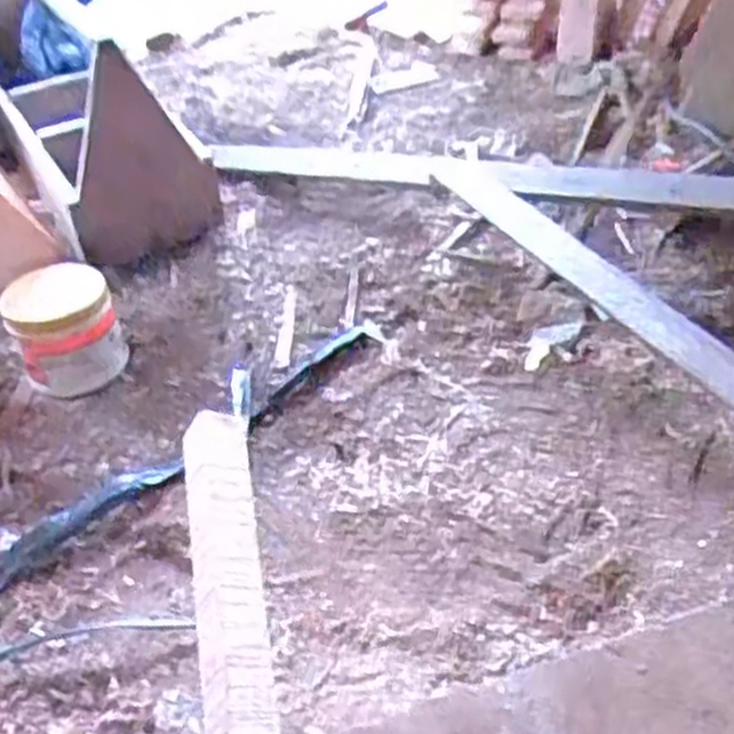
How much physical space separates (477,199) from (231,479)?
0.546m

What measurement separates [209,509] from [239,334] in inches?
17.84

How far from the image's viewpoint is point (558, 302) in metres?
0.920

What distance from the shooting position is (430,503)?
759mm

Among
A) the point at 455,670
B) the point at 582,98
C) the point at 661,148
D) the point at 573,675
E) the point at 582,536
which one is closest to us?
the point at 573,675

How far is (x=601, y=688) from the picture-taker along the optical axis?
478 millimetres

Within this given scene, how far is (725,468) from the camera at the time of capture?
0.735 metres

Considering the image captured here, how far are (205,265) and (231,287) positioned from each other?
52 millimetres

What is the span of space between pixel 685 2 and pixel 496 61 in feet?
0.835

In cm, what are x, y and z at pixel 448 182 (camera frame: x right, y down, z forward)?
(9.0, -20.3, 100.7)

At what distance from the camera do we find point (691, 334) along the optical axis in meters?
0.768

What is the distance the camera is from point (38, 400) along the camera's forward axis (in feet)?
2.988

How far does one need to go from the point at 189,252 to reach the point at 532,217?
39.5 centimetres

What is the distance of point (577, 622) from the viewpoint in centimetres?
65.5

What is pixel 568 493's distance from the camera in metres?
0.744

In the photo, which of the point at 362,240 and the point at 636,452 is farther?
the point at 362,240

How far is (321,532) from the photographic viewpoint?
75.9cm

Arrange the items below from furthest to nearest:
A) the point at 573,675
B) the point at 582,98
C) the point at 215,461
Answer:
the point at 582,98 > the point at 215,461 > the point at 573,675

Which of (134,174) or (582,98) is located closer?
(134,174)

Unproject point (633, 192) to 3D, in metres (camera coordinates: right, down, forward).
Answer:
(0.269, -0.176, 0.920)

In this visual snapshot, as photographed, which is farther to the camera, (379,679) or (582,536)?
(582,536)

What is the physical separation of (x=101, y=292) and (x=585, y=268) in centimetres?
45.7

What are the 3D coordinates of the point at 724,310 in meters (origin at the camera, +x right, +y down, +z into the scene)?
(0.337, -0.053, 0.861)
